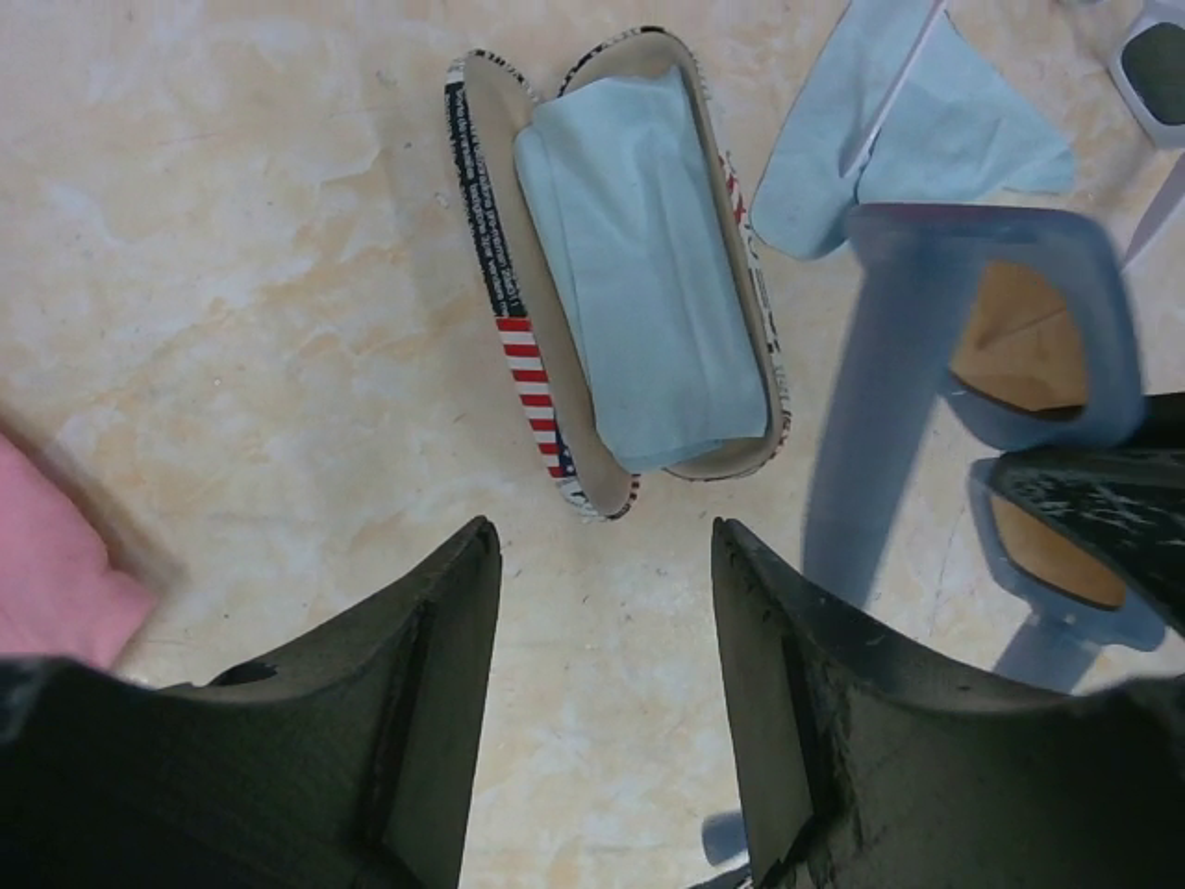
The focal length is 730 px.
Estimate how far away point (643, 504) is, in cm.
28.9
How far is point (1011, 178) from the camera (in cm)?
32.2
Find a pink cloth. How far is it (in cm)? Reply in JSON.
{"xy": [67, 602], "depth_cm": 21.7}
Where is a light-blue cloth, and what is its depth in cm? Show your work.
Position in the image: (611, 165)
Edges: (587, 86), (701, 453)
Span in the image = √((701 − 587)² + (453 − 86)²) = 384 px
Actual span ≈ 13.4 cm
Distance from the camera = focal length × actual span ÷ span in the image = 730 × 13.4 ÷ 384 = 25.5 cm
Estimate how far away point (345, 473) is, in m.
0.259
